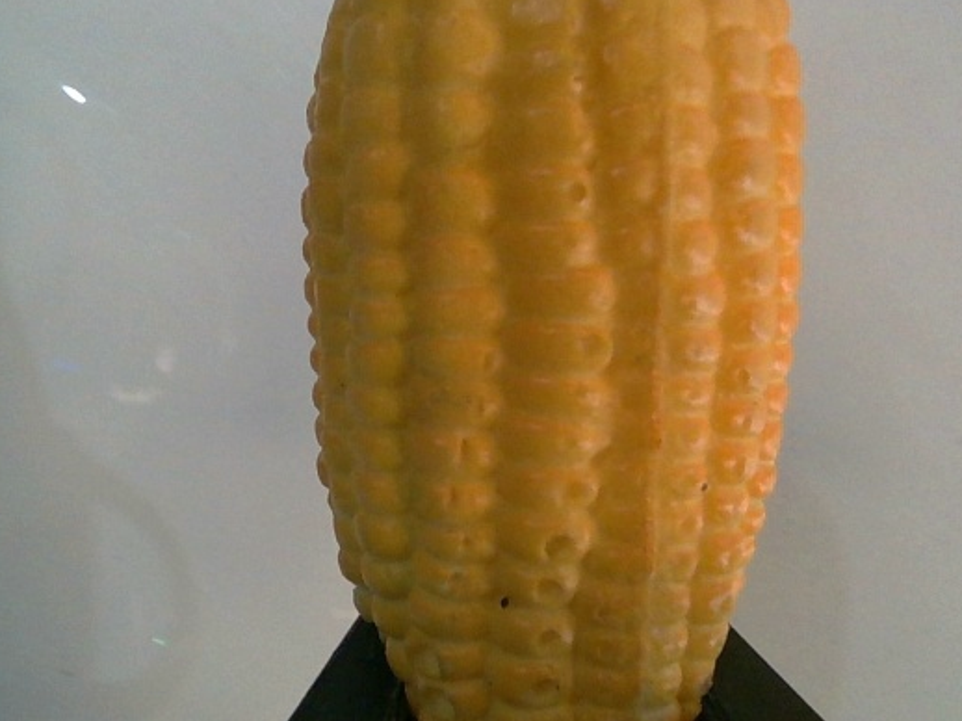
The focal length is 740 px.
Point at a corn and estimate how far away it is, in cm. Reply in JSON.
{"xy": [554, 320], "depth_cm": 6.0}
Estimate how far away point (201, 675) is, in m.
0.22
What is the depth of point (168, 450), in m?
0.22
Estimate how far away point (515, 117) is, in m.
0.06
